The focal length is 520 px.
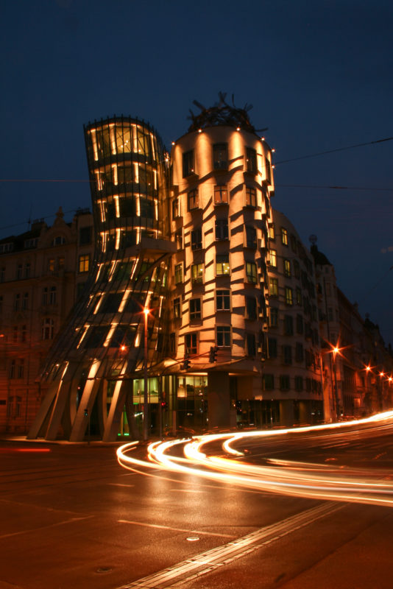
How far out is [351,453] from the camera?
2208cm

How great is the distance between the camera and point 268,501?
11.1 m

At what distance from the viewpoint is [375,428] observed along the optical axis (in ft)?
150

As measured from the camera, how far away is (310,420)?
189 ft

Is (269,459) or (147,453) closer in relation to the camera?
(269,459)

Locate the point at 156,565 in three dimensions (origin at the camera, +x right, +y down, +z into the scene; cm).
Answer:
(-52, 350, 666)

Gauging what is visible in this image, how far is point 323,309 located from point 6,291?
45139 mm

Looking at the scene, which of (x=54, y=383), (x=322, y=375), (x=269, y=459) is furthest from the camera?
(x=322, y=375)

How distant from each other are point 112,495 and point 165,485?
1.87m

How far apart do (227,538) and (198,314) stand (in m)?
36.0

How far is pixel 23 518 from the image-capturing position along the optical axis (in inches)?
385

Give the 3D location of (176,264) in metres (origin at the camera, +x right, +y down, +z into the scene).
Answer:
(-1.79, -2.74, 47.47)

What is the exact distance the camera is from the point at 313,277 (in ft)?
229

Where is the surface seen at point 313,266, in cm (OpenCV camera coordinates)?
(1610, -391, 7131)

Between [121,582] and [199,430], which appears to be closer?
[121,582]

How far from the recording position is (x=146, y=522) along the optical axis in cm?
920

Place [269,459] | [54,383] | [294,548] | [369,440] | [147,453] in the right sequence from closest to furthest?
[294,548]
[269,459]
[147,453]
[369,440]
[54,383]

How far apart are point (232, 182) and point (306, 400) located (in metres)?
25.8

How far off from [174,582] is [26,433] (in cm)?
4773

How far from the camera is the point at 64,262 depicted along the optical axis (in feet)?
182

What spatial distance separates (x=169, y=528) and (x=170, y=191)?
43797mm

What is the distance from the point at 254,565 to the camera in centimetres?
658
